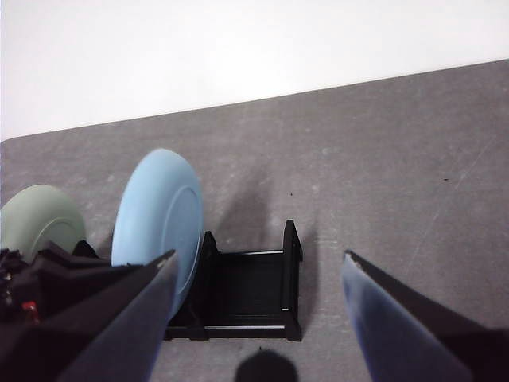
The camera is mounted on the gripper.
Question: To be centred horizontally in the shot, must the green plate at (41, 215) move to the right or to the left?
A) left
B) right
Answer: B

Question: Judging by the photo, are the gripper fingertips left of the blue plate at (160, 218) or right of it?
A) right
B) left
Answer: A

